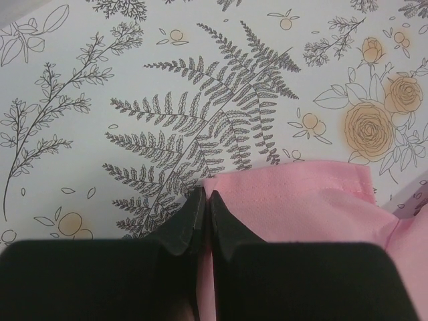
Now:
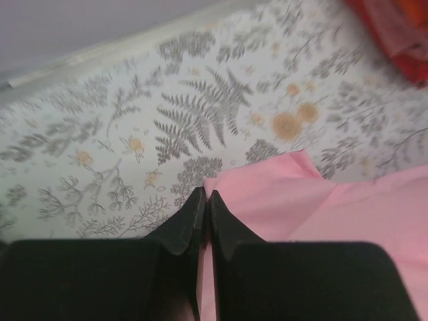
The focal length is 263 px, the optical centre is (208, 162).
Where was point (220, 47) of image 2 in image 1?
out of view
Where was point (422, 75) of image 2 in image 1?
out of view
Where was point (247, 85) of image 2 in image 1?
[286, 54]
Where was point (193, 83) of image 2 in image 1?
[177, 64]
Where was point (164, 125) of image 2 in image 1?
[128, 169]
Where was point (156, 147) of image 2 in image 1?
[117, 222]
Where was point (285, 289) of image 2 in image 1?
on the gripper
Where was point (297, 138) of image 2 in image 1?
[388, 151]
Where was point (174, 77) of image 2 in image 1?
[135, 56]
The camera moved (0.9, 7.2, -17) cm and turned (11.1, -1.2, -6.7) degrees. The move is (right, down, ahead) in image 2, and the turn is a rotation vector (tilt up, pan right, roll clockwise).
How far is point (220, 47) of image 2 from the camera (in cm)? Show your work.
Match in image 1: out of view, so can't triangulate
Depth ≈ 35.6 cm
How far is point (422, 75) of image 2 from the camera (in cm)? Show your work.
Match in image 1: out of view, so can't triangulate
Depth ≈ 36.7 cm
